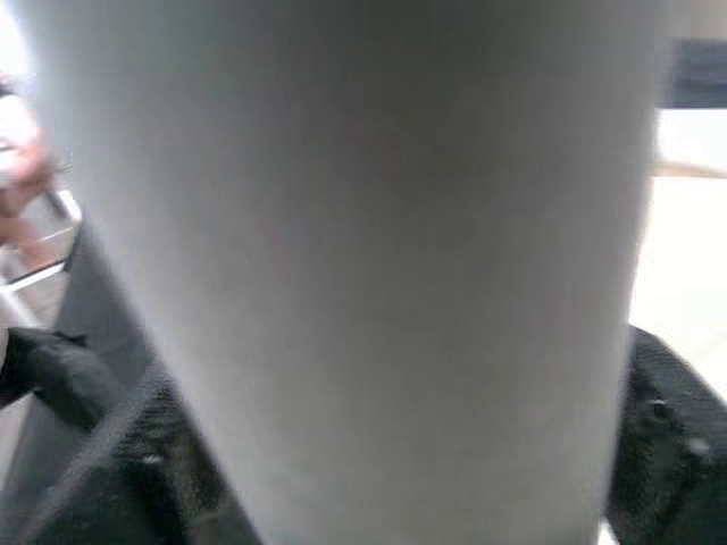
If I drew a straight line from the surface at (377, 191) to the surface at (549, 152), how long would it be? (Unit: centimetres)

1.6cm

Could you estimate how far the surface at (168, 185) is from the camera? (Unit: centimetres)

4.5cm

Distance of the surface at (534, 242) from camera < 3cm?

No

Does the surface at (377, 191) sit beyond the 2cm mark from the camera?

Yes

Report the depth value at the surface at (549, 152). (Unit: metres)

0.043m

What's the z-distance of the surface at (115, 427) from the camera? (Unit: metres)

0.062m

